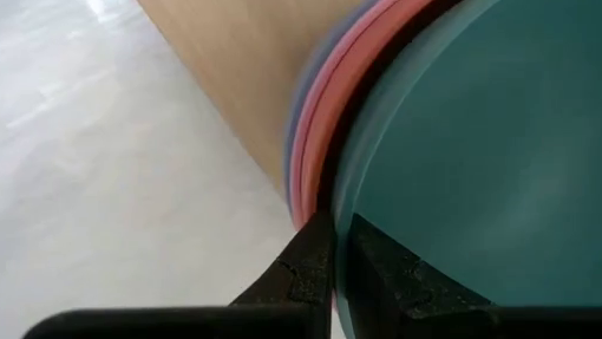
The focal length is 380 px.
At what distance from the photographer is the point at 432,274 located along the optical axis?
2.71 inches

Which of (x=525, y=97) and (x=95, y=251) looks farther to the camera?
(x=95, y=251)

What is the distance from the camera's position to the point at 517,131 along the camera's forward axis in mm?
134

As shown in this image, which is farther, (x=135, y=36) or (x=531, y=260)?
(x=135, y=36)

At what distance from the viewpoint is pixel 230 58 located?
7.74 inches

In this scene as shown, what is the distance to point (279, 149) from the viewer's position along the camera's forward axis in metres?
0.228

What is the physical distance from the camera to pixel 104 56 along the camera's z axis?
0.210 m

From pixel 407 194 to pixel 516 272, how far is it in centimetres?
6.1

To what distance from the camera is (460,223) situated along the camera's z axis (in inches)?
5.57

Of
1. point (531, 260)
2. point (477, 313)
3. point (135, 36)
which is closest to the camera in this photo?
point (477, 313)

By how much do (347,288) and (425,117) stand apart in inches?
2.34

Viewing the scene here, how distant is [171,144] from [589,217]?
21.5 cm

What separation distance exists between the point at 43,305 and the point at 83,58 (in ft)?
0.535

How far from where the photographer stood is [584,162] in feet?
0.462

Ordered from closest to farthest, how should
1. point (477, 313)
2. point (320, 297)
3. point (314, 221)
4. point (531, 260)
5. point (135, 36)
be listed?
point (477, 313) → point (320, 297) → point (314, 221) → point (531, 260) → point (135, 36)

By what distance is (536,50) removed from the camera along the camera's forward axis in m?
0.117

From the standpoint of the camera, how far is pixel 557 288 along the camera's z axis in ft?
0.486

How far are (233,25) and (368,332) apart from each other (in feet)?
0.527

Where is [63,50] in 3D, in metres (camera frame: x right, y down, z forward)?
(-0.128, -0.064, 0.204)

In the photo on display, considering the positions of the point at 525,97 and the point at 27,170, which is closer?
the point at 525,97

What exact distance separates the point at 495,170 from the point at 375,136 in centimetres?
7.5

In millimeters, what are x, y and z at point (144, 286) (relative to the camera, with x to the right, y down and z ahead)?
(-109, 81, 266)

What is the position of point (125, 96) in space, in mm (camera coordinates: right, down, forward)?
(-101, -42, 220)
